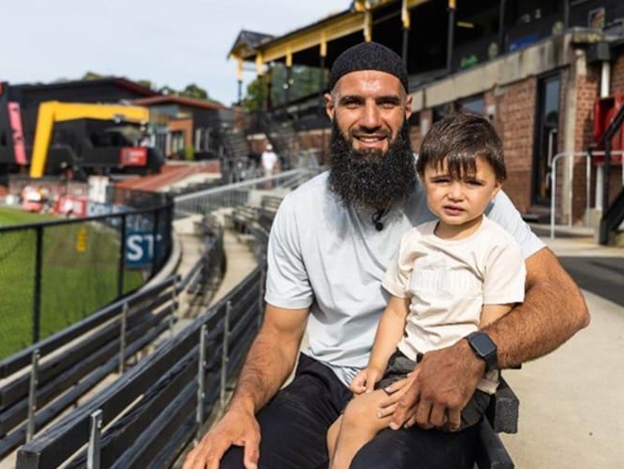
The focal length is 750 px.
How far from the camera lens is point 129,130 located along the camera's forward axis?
192 ft

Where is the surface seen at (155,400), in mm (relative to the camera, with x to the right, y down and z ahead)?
(-727, 769, 3480)

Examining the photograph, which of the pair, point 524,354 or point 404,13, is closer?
point 524,354

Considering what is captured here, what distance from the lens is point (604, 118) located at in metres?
14.5

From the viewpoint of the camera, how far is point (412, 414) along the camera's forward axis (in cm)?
221

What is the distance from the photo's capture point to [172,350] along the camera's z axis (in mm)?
3697

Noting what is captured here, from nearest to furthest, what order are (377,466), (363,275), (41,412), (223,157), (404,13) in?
(377,466) → (363,275) → (41,412) → (404,13) → (223,157)

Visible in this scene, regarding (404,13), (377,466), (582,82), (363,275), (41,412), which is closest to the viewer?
(377,466)

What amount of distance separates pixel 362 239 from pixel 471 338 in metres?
0.78

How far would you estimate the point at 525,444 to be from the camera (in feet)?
11.9

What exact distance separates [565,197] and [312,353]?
12.8 meters

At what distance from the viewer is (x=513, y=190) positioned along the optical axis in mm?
17836

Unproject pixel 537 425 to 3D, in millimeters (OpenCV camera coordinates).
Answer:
(1162, 979, 3890)

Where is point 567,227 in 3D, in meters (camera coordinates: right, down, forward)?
(4.86, -0.13, 14.35)

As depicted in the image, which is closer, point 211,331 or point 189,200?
point 211,331

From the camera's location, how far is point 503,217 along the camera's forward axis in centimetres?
260

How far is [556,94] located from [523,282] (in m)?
14.6

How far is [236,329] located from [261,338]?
9.47 ft

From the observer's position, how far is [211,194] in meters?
25.4

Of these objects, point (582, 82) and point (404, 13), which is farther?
point (404, 13)

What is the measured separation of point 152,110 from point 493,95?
173 feet

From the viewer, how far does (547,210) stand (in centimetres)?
1600

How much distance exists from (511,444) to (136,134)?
190ft
